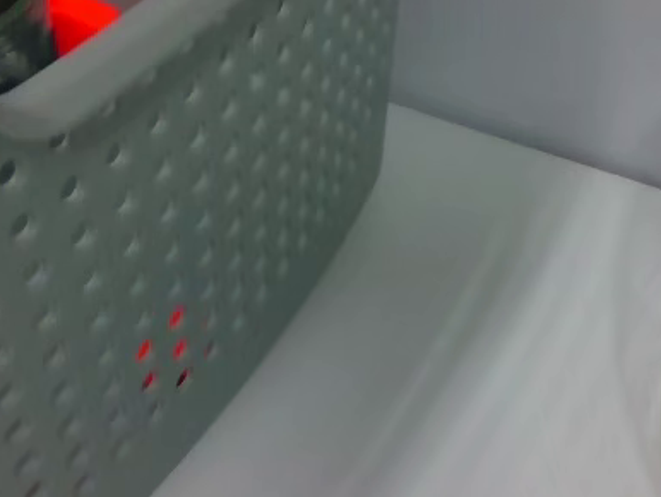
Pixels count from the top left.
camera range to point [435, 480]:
9.6 inches
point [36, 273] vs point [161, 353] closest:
point [36, 273]
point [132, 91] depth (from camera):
6.3 inches
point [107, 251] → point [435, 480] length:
4.2 inches
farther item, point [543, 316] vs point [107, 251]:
point [543, 316]
